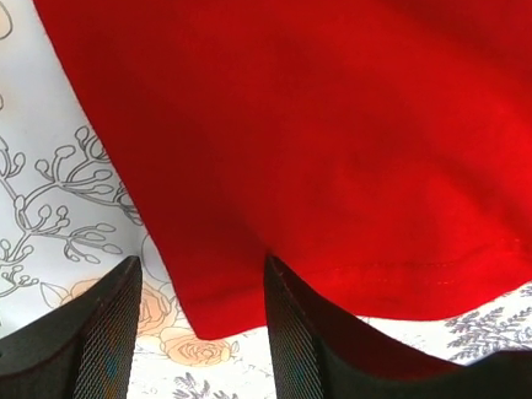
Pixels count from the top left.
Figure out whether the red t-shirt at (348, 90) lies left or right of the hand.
right
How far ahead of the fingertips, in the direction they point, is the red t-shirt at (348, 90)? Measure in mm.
9
